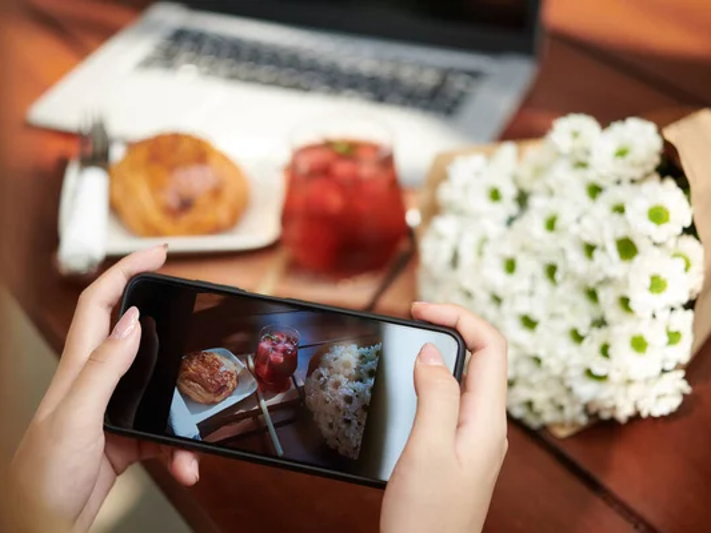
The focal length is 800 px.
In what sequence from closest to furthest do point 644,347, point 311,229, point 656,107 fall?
point 644,347 < point 311,229 < point 656,107

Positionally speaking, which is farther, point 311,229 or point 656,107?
point 656,107

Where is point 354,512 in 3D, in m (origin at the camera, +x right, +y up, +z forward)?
(0.00, -0.18, 0.57)

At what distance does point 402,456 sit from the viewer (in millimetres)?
473

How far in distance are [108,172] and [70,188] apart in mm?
41

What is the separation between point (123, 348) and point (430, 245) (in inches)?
11.0

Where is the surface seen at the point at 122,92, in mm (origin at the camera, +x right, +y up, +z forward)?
(-281, 210, 969)

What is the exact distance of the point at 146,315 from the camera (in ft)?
1.76

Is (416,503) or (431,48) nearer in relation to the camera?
(416,503)

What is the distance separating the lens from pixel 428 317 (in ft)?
1.80

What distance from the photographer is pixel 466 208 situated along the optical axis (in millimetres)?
673

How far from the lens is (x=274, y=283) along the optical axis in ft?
2.46

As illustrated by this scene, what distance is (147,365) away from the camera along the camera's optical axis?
532 mm

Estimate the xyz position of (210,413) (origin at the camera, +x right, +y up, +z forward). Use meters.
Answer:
(-0.10, -0.10, 0.53)

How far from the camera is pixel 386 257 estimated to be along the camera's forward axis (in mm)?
758

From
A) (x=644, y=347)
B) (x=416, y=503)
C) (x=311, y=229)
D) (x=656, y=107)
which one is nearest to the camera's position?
(x=416, y=503)

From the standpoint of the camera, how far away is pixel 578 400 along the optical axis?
23.7 inches

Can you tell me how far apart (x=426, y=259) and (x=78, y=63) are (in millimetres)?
597

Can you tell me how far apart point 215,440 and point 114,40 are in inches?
28.2

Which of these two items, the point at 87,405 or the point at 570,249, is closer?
the point at 87,405

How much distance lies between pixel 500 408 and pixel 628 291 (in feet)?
0.45

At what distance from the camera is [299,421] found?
0.52 m

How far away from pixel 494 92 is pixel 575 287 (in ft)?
1.46
